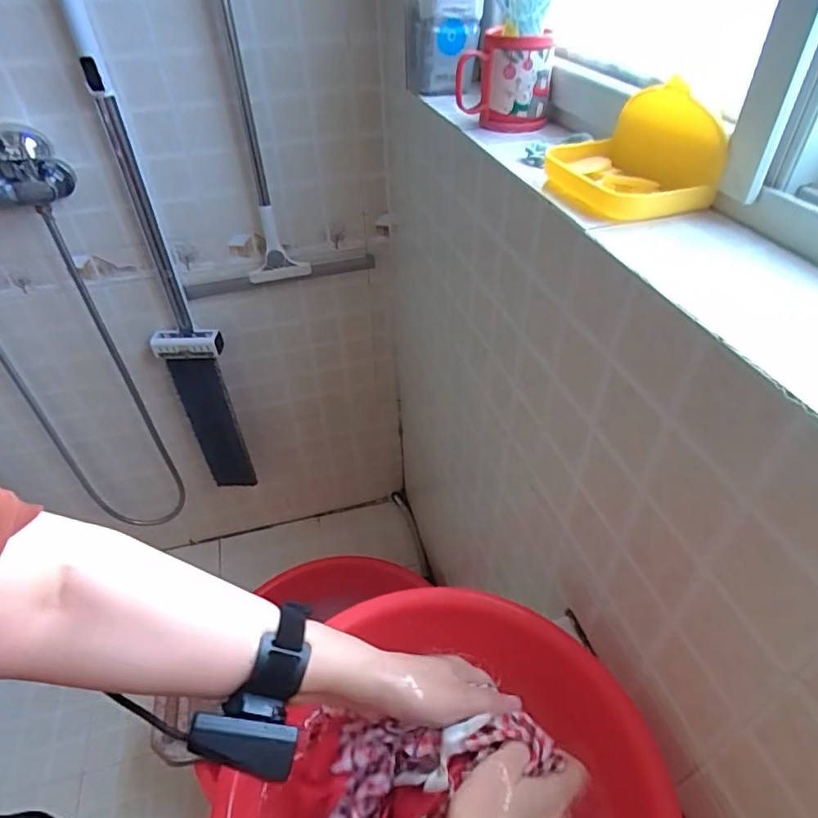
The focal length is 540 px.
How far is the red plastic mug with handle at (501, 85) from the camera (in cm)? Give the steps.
Opposite edges: (502, 26), (503, 133)
Real size: about 12.7 cm
Apparent size = sqrt((503 - 502)^2 + (133 - 26)^2) = 107 px
Distance from the camera = focal length * real size / apparent size = 540 * 12.7 / 107 = 64.1 cm
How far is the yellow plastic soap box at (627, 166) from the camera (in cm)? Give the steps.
Opposite edges: (571, 205), (712, 115)
Real size: about 14.8 cm
Apparent size = sqrt((712 - 571)^2 + (205 - 115)^2) = 167 px
Distance from the camera = focal length * real size / apparent size = 540 * 14.8 / 167 = 47.9 cm
